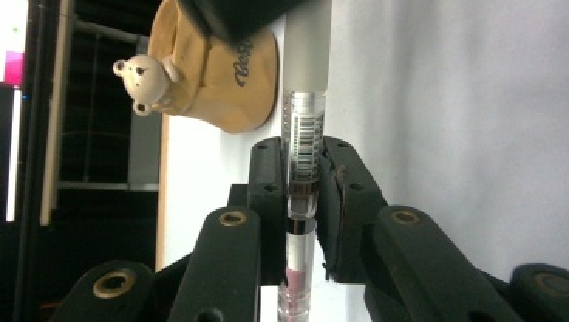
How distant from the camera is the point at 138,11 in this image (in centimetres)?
206.4

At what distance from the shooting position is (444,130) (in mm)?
142

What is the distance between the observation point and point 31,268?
122.3 cm

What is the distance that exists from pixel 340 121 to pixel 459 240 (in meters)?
0.085

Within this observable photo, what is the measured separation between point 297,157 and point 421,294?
0.041 meters

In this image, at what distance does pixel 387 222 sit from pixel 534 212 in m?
0.079

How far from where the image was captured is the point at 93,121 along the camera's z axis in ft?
5.109

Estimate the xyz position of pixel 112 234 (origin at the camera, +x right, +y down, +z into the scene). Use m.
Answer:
(-0.839, 0.357, 1.592)

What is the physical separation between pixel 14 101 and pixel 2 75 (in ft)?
0.374

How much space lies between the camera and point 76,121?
1.509 metres

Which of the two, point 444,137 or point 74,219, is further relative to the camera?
point 74,219

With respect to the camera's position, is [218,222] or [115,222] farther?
[115,222]

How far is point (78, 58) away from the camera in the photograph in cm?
152.4

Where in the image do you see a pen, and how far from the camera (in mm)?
(303,144), 82 mm

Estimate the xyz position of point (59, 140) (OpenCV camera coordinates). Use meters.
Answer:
(-0.772, -0.072, 1.107)

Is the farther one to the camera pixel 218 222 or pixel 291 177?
pixel 291 177

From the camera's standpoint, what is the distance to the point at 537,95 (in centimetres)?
11.8

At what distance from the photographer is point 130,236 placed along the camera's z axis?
1.649 m
